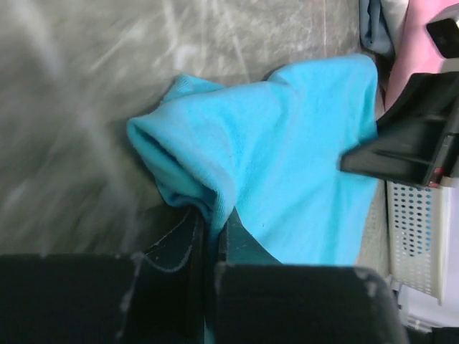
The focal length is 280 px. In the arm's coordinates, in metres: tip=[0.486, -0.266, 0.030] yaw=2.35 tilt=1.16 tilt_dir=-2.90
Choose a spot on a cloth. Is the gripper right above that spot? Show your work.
Cloth: at (255, 148)
Where the gripper would land: (202, 205)
Error right in the image ≈ 0.029 m
Error up in the image ≈ 0.033 m
Image right, in the arm's axes = (cos(yaw), sin(yaw)) = (cos(2.35), sin(2.35)) = (-0.703, 0.711)
Image up, in the arm's axes = (-sin(yaw), cos(yaw)) = (-0.711, -0.703)
Move = error right × image right + error up × image up = 0.029 × (-0.703, 0.711) + 0.033 × (-0.711, -0.703) = (-0.044, -0.003) m
Goal = tip + move = (0.486, -0.266) + (-0.044, -0.003) = (0.442, -0.269) m
Length of the move = √((-0.044)² + (-0.003)²) = 0.044 m
Lined up (within 0.02 m)? 0.044 ≥ 0.02, so no
